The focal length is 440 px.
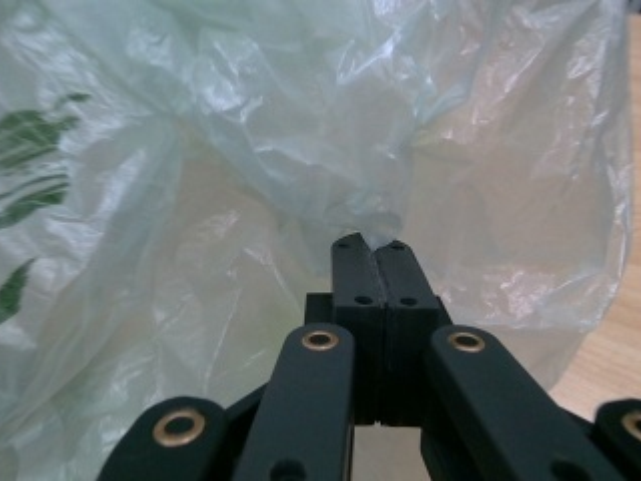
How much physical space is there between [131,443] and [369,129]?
0.107 metres

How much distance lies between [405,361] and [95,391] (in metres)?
0.144

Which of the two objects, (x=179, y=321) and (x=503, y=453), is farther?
(x=179, y=321)

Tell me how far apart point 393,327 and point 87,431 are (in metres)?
0.144

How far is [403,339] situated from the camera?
0.078 metres

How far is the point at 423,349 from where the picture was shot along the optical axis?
78mm

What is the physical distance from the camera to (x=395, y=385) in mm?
80

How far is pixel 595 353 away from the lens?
0.573 feet

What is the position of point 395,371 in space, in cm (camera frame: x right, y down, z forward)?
(1.4, 2.4, 7.9)

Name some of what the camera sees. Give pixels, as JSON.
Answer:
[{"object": "paler film", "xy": [207, 201]}]

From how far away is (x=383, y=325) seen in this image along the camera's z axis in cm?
8.0

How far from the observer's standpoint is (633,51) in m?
0.355

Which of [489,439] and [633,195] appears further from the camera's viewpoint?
[633,195]

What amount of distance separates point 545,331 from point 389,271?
0.112 metres

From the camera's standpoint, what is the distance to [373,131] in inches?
5.25

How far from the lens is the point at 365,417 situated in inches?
3.22

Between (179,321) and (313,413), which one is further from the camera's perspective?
(179,321)

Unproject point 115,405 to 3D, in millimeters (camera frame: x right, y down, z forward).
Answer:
(-79, 64, 169)
